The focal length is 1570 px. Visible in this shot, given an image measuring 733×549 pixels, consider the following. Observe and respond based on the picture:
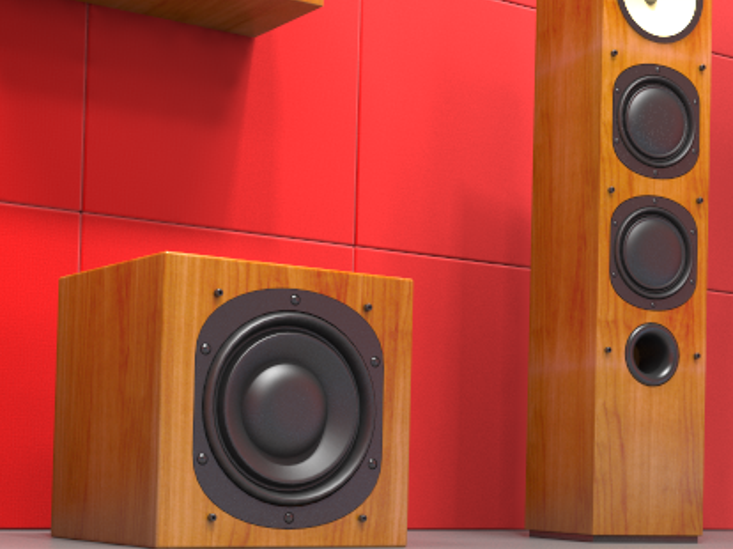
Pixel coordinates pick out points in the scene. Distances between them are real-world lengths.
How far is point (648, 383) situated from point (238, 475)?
78cm

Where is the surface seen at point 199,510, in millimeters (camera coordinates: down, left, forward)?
(289, 204, 1921)

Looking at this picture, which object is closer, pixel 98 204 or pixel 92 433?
pixel 92 433

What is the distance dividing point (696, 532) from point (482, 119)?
927 millimetres

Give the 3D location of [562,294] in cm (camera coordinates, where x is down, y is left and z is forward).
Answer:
(3, -32, 253)

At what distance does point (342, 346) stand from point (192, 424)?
0.24 m

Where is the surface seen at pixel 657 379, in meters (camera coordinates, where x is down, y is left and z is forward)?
(0.16, -0.46, 2.44)

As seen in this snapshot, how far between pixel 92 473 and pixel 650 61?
1.09m

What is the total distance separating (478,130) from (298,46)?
1.29 feet

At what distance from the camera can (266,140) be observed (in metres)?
2.73

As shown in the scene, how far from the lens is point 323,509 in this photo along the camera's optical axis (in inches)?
79.1

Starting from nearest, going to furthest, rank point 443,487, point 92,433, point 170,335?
point 170,335, point 92,433, point 443,487

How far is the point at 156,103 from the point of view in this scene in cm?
263

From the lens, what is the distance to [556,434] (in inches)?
98.6

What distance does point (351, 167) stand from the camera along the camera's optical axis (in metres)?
2.81

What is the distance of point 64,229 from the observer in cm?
252

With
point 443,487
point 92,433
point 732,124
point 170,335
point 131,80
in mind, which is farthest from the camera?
point 732,124

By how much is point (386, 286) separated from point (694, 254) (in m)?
0.64

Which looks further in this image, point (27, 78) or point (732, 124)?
point (732, 124)

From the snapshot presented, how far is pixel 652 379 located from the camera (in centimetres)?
244

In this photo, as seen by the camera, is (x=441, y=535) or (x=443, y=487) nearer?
(x=441, y=535)

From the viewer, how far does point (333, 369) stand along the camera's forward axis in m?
2.04

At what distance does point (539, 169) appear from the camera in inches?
104
